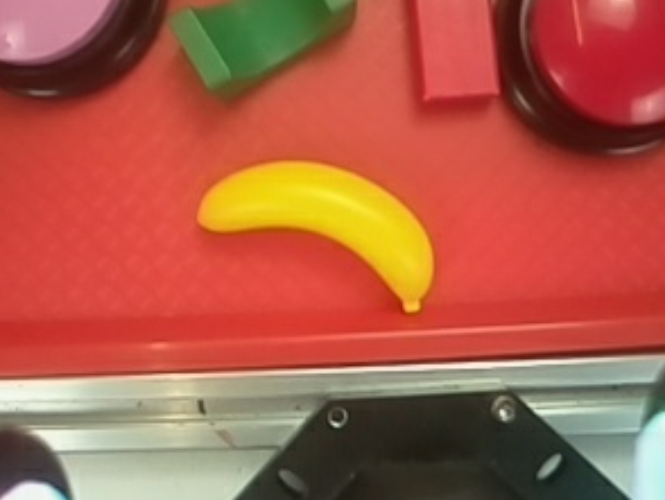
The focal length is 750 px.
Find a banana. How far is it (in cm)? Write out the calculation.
Position in the image: (317, 220)
Opposite edges: (225, 179), (432, 264)
Apparent size = sqrt((432 - 225)^2 + (264 - 179)^2) = 224 px
True size: about 8.0 cm
Distance from the camera = focal length * true size / apparent size = 750 * 8.0 / 224 = 26.8 cm
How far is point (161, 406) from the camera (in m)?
0.277
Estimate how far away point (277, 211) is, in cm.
26.2
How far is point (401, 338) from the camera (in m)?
0.274
